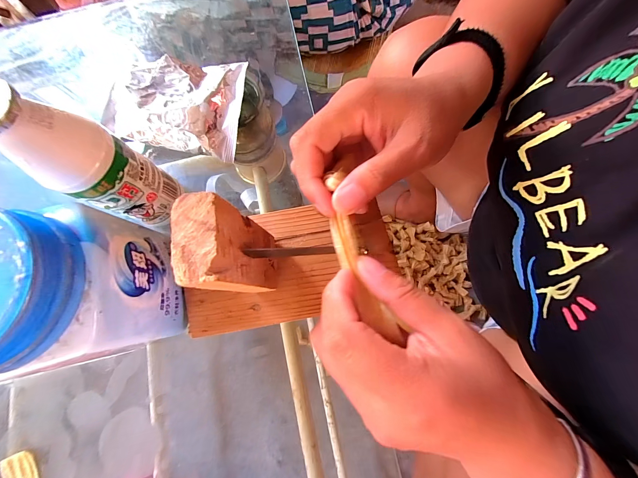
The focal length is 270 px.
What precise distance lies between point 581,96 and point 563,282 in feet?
0.434

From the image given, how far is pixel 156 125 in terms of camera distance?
257 mm

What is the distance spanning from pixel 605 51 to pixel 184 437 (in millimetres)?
866

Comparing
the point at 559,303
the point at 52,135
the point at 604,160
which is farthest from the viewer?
the point at 559,303

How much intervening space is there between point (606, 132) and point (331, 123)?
0.180 metres

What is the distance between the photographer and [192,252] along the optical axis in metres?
0.118

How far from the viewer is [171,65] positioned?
271mm

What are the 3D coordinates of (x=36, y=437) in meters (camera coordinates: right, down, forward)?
(-0.239, 0.168, 0.227)

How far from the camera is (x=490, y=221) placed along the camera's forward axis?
0.315 m

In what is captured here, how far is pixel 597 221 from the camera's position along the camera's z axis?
185 mm

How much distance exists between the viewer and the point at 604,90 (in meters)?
0.171

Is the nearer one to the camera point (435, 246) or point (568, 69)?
point (568, 69)

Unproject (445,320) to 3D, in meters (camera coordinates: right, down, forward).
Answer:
(0.066, 0.043, 0.141)

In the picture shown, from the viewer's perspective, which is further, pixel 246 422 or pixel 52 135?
pixel 246 422

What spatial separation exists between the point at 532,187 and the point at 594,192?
0.043 meters

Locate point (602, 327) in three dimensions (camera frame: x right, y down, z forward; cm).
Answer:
(18.0, 5.6, 17.0)

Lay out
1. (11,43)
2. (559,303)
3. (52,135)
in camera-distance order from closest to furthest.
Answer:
(52,135)
(559,303)
(11,43)

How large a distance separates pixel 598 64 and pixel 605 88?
0.019 m

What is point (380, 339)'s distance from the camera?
122 mm

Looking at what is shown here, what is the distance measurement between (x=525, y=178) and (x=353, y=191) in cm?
17.4

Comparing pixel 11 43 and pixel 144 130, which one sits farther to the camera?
pixel 11 43

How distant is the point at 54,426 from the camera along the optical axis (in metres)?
0.229

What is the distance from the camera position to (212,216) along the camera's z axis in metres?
0.121
